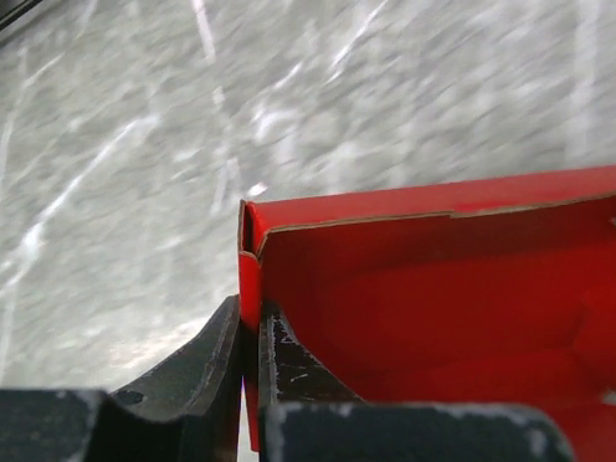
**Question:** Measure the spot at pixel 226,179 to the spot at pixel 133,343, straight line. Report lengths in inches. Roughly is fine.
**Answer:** 4in

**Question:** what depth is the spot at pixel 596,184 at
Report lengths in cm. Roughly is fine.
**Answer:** 14cm

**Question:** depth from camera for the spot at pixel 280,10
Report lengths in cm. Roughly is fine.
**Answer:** 26cm

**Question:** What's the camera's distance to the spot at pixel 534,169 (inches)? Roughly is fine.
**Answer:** 9in

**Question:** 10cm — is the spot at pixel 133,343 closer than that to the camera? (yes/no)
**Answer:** No

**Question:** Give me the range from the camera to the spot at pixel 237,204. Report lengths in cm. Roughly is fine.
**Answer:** 23cm

